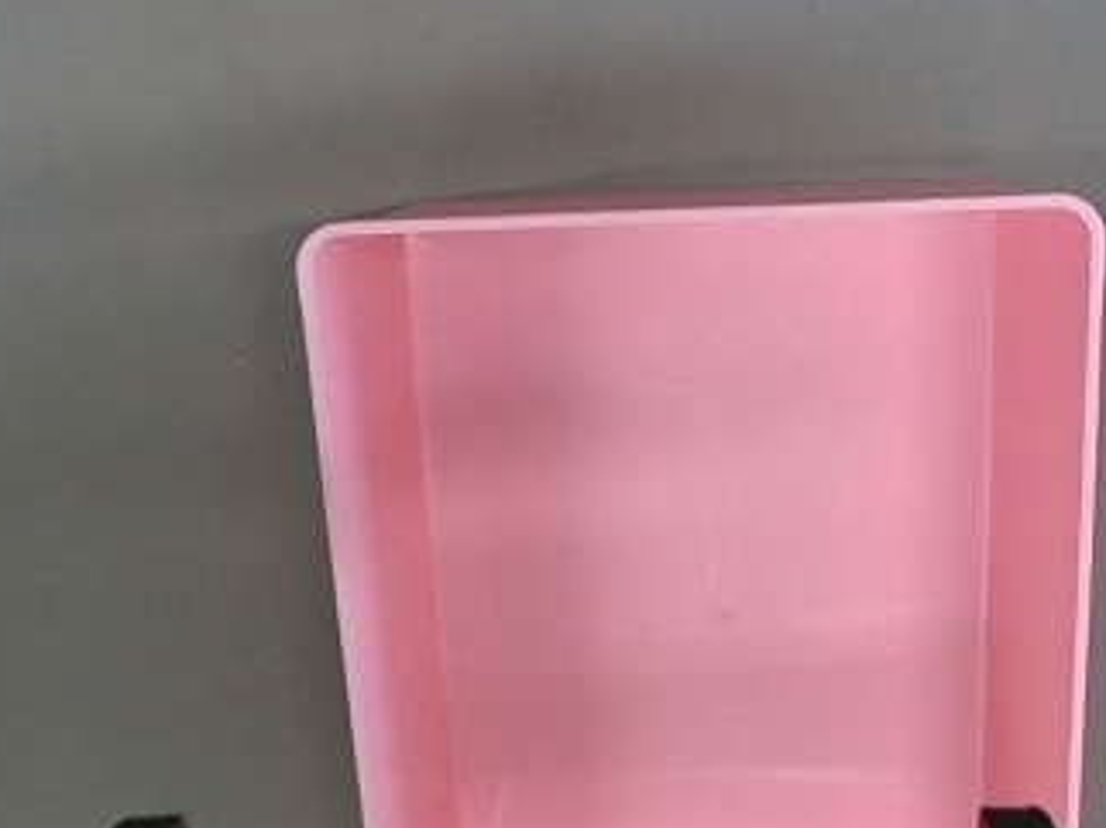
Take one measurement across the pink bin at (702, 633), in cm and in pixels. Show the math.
Physical size ≈ 24.1 cm
Opposite edges: (346, 662), (1087, 639)
Size in the image = √((1087 − 346)² + (662 − 639)²) = 741 px
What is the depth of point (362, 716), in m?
0.436
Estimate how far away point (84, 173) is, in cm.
49.0
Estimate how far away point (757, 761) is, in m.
0.549
